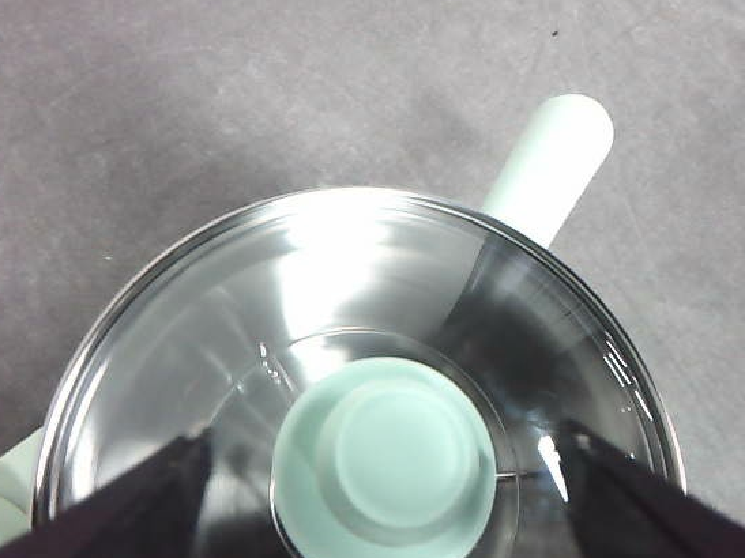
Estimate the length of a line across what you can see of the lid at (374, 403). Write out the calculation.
True size ≈ 15.6 cm
Opposite edges: (53, 403), (658, 403)
Size in pixels = 658 - 53 = 605 px
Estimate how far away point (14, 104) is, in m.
0.34
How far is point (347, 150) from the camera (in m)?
0.35
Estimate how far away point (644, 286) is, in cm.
34.4
